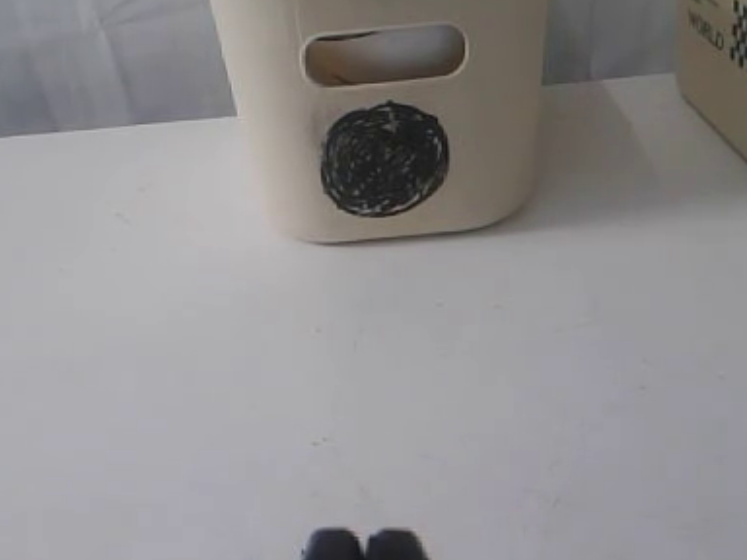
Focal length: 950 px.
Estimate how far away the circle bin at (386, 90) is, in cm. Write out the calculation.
Actual size ≈ 15.5 cm
Edge pixels: (230, 81), (539, 81)
Size in the image = 539 - 230 = 309 px
Distance = focal length * actual size / size in the image = 950 * 15.5 / 309 = 47.7 cm
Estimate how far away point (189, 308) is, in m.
0.493
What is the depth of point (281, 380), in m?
0.432
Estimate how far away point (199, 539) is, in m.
0.352
